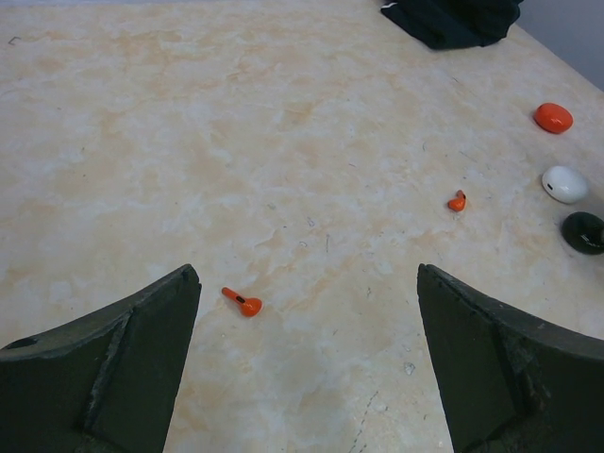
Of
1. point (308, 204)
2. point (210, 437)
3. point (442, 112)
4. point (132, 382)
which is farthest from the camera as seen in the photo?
point (442, 112)

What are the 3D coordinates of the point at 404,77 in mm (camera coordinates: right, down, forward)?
(135, -206, 507)

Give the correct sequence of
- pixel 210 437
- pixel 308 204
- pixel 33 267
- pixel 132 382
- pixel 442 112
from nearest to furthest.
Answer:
pixel 132 382 < pixel 210 437 < pixel 33 267 < pixel 308 204 < pixel 442 112

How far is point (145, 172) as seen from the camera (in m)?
0.331

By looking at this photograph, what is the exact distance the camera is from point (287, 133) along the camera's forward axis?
0.396 meters

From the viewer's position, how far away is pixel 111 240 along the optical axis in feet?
0.947

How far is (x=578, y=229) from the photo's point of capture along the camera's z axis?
380mm

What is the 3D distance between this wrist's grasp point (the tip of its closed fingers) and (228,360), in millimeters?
141

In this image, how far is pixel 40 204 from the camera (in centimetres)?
29.3

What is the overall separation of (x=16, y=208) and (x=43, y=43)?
226mm

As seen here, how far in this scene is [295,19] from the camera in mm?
537

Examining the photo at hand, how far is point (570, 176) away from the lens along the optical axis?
421 millimetres

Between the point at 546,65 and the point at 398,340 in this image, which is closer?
the point at 398,340

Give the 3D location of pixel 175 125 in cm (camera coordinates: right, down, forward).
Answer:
(-13.3, -10.2, 37.0)

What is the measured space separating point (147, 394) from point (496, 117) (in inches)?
21.06

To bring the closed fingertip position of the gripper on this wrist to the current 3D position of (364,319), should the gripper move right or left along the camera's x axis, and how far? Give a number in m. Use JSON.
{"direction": "right", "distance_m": 0.045}

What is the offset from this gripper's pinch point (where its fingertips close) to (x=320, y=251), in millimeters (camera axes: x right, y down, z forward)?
(11, 2, 172)

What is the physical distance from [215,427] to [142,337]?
6.54 inches

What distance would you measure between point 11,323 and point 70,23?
367 millimetres

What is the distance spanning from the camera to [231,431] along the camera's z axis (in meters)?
0.232

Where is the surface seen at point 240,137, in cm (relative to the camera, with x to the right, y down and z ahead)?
(-6.9, -9.2, 37.9)

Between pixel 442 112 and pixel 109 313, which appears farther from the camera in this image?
pixel 442 112

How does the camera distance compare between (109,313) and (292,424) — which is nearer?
(109,313)

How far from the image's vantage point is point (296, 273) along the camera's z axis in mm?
304

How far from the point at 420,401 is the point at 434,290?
176 mm

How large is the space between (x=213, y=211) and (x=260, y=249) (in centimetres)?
5.5

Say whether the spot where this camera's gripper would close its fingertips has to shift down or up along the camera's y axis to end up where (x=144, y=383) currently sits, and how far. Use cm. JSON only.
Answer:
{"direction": "down", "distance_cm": 2.3}
